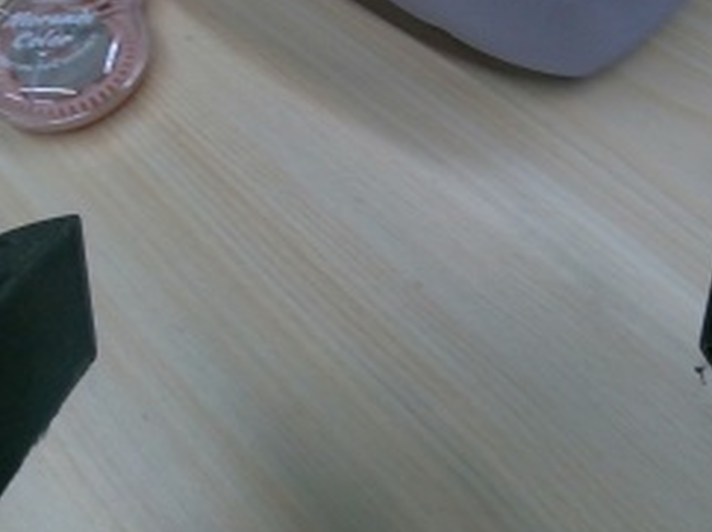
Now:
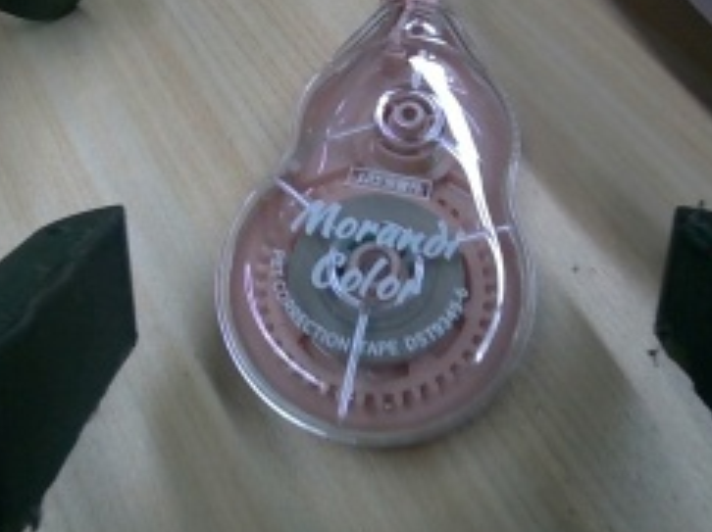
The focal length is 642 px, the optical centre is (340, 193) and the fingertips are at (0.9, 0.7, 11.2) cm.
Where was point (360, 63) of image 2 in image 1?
out of view
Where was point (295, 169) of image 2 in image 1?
[10, 4]
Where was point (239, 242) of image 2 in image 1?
out of view
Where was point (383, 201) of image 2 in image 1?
[58, 8]
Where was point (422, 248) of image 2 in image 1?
[76, 22]
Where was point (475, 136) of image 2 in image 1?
out of view
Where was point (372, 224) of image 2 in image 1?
[47, 15]
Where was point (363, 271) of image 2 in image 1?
[41, 36]
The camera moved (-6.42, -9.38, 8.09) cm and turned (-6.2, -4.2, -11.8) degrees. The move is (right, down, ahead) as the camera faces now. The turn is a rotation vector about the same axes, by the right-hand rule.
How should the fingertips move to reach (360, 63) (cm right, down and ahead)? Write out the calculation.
Same point in image 1: out of view, so can't triangulate
Depth ≈ 12.9 cm
Right of the camera = (x - centre x) × depth / focal length = (360 - 340) × 12.9 / 642 = 0.4 cm
Down from the camera = (y - centre y) × depth / focal length = (63 - 193) × 12.9 / 642 = -2.6 cm
From the fingertips = (right, down, depth) - fingertips = (0.4, -2.6, 12.9) - (0.9, 0.7, 11.2) = (-0.5, -3.3, 1.7) cm
Between the fingers? no
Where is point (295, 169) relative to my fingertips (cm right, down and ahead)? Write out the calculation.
Same point in image 1: (10, 4)
Lens distortion: small
Corrected for the turn = (10, 4) rotated by (6.2, 4.2, 11.8) degrees = (107, -127)
Shift in y = -127 - 169 = -296 px
Pixels from centre = -127 - 193 = -320 px
Depth = (focal length × move down - pixels from centre × move ahead) / shift = (642 × (-9.38) - (-320) × 8.09) / (-296) = (-6021.96 - (-2588.8)) / (-296) = -3433.16 / (-296) = 11.6 cm
Right of the camera = (x - centre x) × depth / focal length = (295 - 340) × 11.6 / 642 = -0.8 cm
Down from the camera = (y - centre y) × depth / focal length = (169 - 193) × 11.6 / 642 = -0.4 cm
From the fingertips = (right, down, depth) - fingertips = (-0.8, -0.4, 11.6) - (0.9, 0.7, 11.2) = (-1.7, -1.1, 0.4) cm
Between the fingers? maybe
